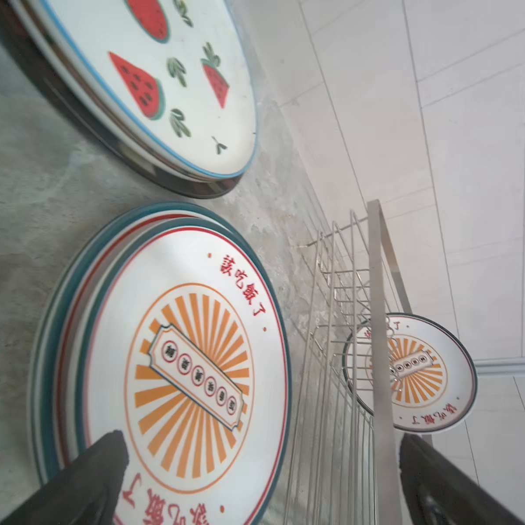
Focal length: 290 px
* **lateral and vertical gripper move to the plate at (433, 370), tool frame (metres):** right: 0.256; down: 0.218
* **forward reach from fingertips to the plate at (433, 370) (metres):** 0.265
